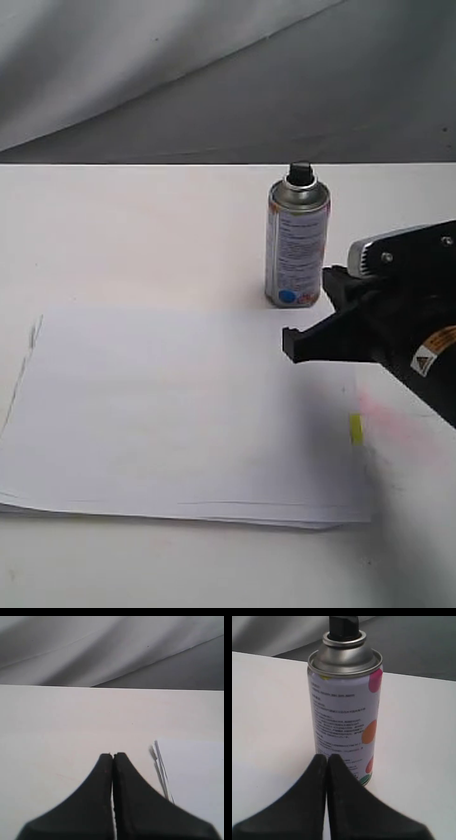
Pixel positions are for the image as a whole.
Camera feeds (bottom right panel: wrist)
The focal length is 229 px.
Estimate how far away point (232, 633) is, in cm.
84.8
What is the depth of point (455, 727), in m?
0.310
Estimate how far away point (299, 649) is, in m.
0.803
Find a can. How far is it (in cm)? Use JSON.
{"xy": [345, 709], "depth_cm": 17.3}
